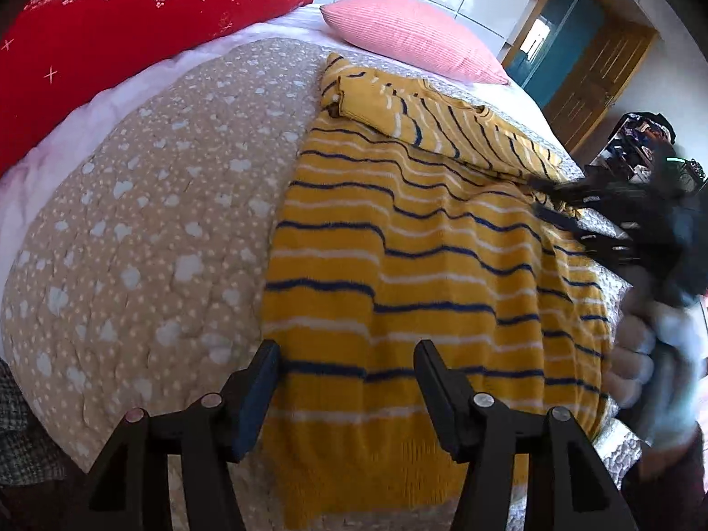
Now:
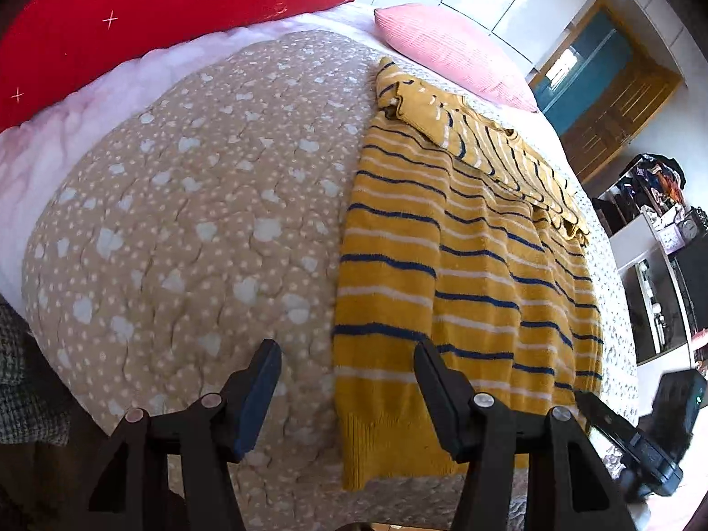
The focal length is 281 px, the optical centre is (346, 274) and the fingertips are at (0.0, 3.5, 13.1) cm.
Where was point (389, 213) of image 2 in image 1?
[318, 226]
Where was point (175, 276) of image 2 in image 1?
[108, 327]
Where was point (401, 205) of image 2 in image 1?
[334, 213]
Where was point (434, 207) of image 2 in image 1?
[375, 209]
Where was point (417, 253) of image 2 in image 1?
[348, 268]
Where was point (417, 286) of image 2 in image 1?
[347, 309]
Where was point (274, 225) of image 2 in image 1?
[195, 261]
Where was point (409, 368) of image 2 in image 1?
[338, 407]
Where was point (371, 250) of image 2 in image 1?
[293, 274]
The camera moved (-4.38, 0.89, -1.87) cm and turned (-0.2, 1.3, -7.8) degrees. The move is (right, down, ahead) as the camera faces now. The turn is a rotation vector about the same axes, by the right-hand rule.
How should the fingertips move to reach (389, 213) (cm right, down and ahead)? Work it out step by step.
Match in image 1: (318, 226)
Lens distortion: small
Corrected for the turn = (318, 226) rotated by (0.2, -1.3, 7.8) degrees = (318, 221)
Disparity in x = 318 − 389 = -71 px
Pixels from centre = 318 − 346 = -28 px
Depth = (focal length × move right − pixels from centre × move ahead) ÷ disparity = (281 × (-4.38) − (-28) × (-1.87)) ÷ (-71) = (-1230.78 − 52.36) ÷ (-71) = -1283.14 ÷ (-71) = 18.1 cm
Right of the camera = (x − centre x) × depth ÷ focal length = (389 − 346) × 18.1 ÷ 281 = 2.8 cm
Down from the camera = (y − centre y) × depth ÷ focal length = (213 − 274) × 18.1 ÷ 281 = -3.9 cm
Offset = (right, down, depth) − fingertips = (2.8, -3.9, 18.1) − (0.0, 3.5, 13.1) = (2.8, -7.4, 5.0) cm
If I closed now, would that point be between the fingertips? no
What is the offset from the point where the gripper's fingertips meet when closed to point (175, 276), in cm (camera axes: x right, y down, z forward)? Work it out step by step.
Match in image 1: (108, 327)
Lens distortion: too large to triangulate
Depth ≈ 12.1 cm
Right of the camera ≈ -8.6 cm
Down from the camera ≈ 0.1 cm
Offset = (right, down, depth) − fingertips = (-8.6, 0.1, 12.1) − (0.0, 3.5, 13.1) = (-8.6, -3.4, -1.0) cm
If I closed now, would that point be between the fingertips? no
